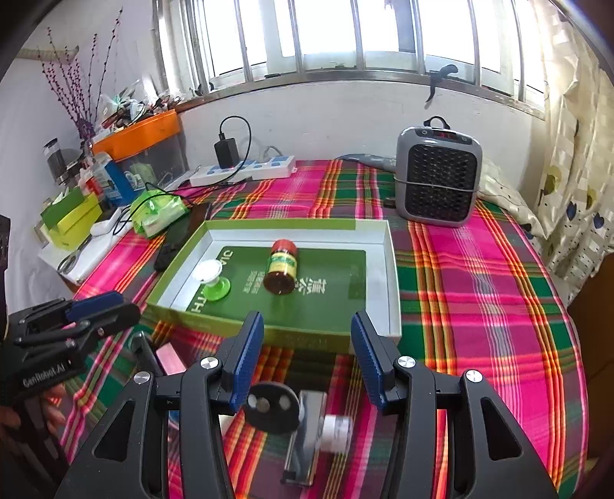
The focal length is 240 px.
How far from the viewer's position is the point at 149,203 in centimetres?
35.7

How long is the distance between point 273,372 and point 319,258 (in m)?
0.139

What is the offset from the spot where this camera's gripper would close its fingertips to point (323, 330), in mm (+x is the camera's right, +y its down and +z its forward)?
(15, 28, 74)

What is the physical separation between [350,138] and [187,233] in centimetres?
41.2

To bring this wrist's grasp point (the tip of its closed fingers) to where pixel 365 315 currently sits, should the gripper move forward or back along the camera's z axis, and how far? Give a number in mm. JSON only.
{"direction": "back", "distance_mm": 19}

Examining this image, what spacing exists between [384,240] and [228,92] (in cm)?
55.4

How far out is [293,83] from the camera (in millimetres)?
444

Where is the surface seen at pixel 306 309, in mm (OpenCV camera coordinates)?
(1, 49, 222)

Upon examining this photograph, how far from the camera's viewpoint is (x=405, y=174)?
267mm

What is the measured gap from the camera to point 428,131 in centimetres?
22.8

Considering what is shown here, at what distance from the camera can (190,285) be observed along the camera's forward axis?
0.261 metres

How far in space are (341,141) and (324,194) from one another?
0.207m

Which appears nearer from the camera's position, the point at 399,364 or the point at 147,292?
the point at 399,364

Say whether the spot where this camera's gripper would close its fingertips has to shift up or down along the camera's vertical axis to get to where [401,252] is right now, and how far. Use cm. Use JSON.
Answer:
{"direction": "up", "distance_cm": 4.3}

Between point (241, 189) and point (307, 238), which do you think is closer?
point (307, 238)

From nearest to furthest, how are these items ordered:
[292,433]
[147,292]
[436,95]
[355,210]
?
1. [292,433]
2. [147,292]
3. [355,210]
4. [436,95]

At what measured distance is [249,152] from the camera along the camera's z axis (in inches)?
23.15

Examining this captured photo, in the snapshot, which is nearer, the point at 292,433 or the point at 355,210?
the point at 292,433

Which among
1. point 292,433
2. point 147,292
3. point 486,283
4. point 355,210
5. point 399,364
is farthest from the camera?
point 355,210

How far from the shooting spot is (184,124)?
0.564 meters

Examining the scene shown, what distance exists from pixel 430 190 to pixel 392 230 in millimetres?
75

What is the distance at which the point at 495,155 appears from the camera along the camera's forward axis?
0.393 meters

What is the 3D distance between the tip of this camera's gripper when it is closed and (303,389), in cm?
7.5

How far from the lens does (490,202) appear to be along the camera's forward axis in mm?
335

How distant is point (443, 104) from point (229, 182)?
52.0 cm

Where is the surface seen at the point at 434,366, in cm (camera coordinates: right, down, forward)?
(10.7, 9.0, 16.0)

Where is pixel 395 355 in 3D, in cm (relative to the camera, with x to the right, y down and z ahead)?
(3.5, 3.8, 8.2)
